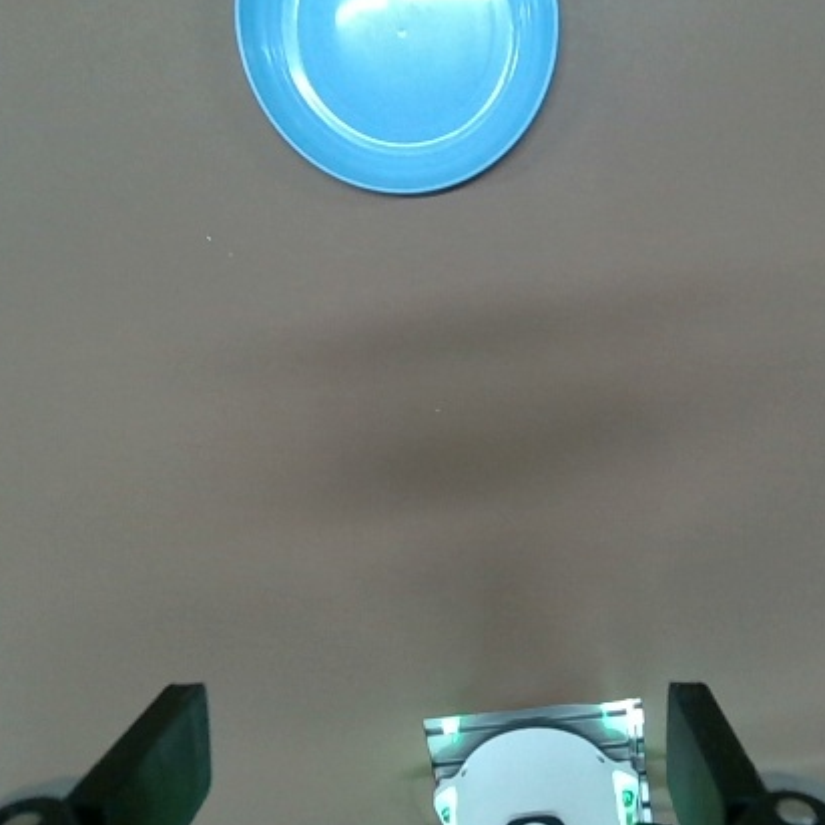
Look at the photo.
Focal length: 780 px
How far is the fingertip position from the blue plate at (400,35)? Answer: about 443 mm
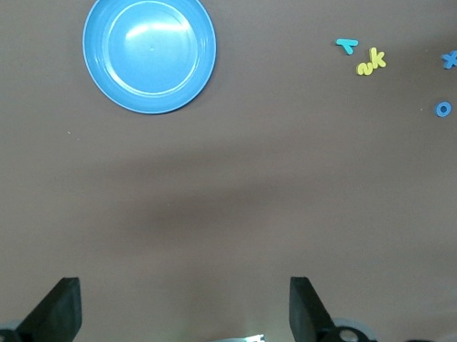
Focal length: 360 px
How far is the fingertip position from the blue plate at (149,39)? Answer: about 449 mm
